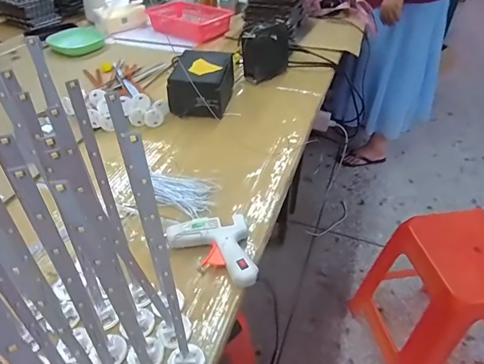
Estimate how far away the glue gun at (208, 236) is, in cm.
50.8
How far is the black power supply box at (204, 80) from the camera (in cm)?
82.1
